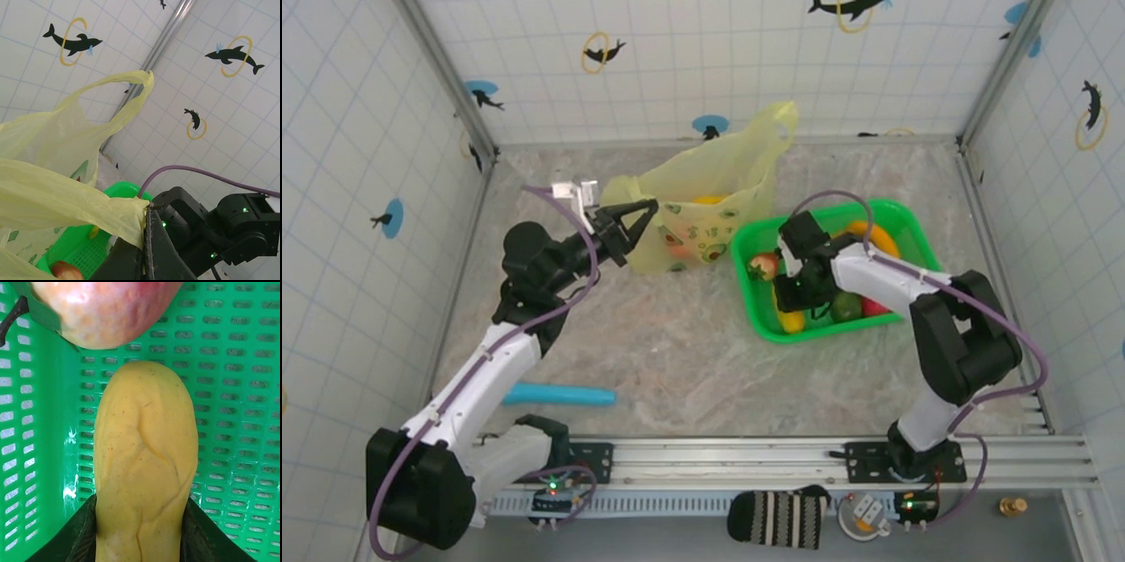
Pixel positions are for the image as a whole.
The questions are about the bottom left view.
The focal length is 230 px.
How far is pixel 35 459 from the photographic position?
0.12 m

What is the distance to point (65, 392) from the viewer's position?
121 mm

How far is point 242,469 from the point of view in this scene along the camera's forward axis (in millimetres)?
113

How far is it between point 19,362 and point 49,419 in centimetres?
3.3

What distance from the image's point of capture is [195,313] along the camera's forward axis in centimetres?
10.2

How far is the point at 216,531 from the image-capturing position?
6.3 centimetres

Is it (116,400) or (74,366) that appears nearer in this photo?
(116,400)

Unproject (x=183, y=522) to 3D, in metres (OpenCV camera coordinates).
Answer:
(0.015, 0.035, 0.079)

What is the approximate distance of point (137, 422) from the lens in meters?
0.07

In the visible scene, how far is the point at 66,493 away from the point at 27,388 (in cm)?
6.5

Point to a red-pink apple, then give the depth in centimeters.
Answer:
[103, 311], 6.8 centimeters

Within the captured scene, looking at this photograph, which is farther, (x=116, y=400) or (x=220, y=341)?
(x=220, y=341)

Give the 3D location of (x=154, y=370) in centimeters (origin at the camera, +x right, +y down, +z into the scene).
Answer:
(0.5, -1.9, 8.3)

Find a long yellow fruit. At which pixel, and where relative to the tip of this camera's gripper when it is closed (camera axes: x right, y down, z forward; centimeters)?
(143,457), offset (0.2, -2.3, -2.0)

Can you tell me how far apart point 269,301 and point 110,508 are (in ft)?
0.34

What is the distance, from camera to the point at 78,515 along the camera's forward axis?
0.07 meters

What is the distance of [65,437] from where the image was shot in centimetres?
12.6

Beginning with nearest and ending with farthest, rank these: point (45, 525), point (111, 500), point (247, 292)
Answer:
point (111, 500), point (247, 292), point (45, 525)

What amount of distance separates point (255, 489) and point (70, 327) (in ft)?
0.36
